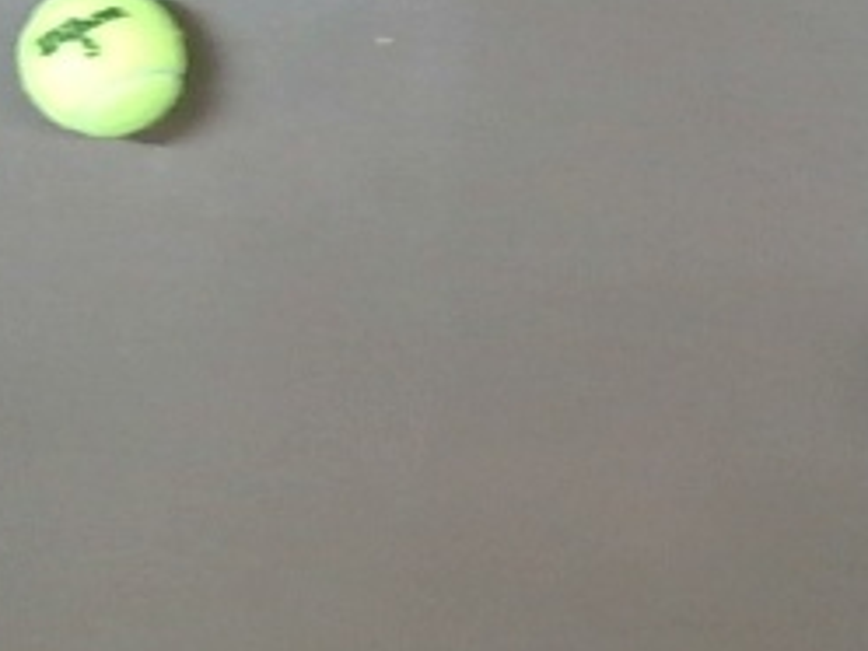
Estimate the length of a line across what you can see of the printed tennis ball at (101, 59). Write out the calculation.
Real size: about 7.2 cm
Endpoints: (26, 22), (176, 97)
Apparent size = sqrt((176 - 26)^2 + (97 - 22)^2) = 168 px
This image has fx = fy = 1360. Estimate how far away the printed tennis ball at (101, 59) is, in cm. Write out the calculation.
Distance = focal length * real size / apparent size = 1360 * 7.2 / 168 = 58.3 cm
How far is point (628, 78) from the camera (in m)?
0.620
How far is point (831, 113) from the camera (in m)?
0.614
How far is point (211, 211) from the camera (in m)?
0.642
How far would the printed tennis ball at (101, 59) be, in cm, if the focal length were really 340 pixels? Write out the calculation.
Distance = focal length * real size / apparent size = 340 * 7.2 / 168 = 14.6 cm
